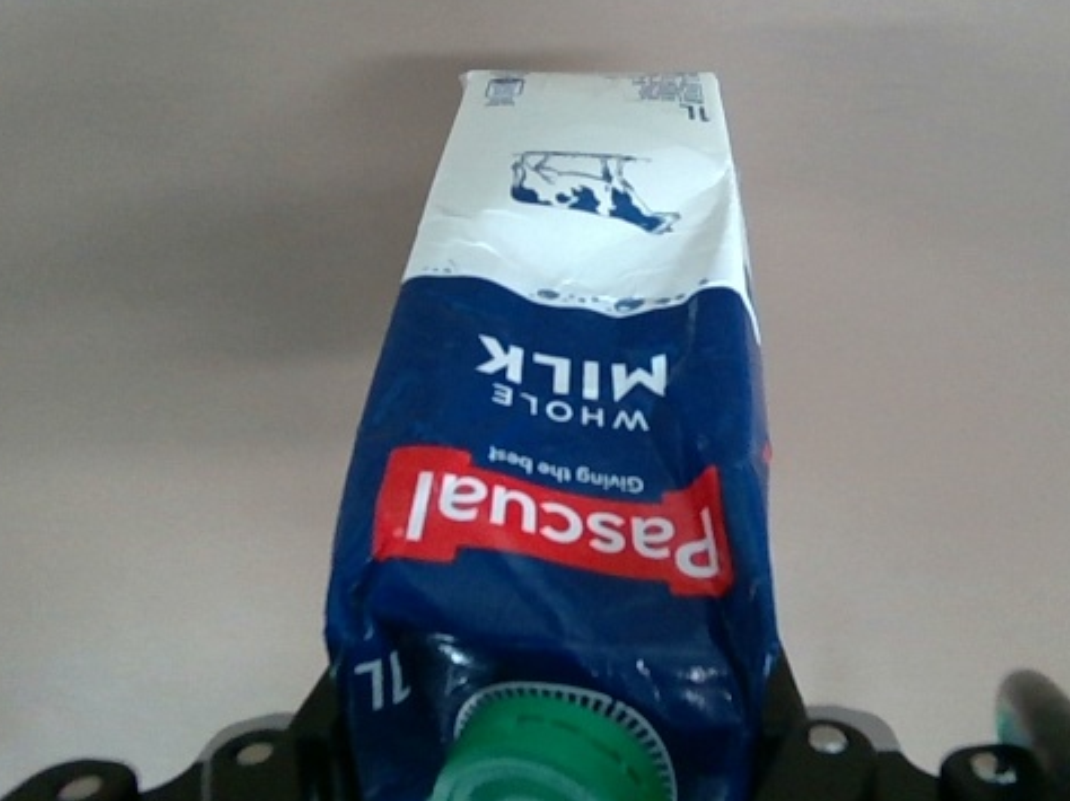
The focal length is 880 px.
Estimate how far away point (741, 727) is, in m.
0.115
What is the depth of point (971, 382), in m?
0.482
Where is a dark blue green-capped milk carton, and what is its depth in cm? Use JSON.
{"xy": [554, 623], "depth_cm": 11.4}
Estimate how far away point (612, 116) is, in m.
0.234
